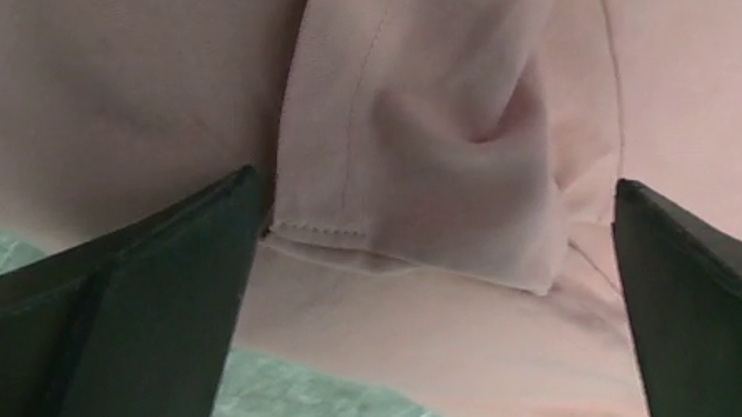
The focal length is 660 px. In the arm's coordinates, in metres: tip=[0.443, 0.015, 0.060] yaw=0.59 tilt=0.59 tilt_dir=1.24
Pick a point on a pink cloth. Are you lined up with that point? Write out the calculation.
Pink cloth: at (451, 159)
Spot straight below the gripper: (397, 142)
Offset right in the picture ~ 0.012 m
Offset up in the picture ~ -0.006 m
Picture right, in the arm's axes = (cos(yaw), sin(yaw)) = (cos(0.59), sin(0.59)) = (0.831, 0.556)
Picture up, in the arm's axes = (-sin(yaw), cos(yaw)) = (-0.556, 0.831)
Move = offset right * picture right + offset up * picture up = 0.012 * (0.831, 0.556) + (-0.006) * (-0.556, 0.831) = (0.013, 0.002) m
Target = tip + move = (0.443, 0.015) + (0.013, 0.002) = (0.456, 0.017) m
Distance to move = sqrt(0.013**2 + 0.002**2) = 0.013 m
Lined up (within 0.02 m)? 0.013 < 0.02, so yes
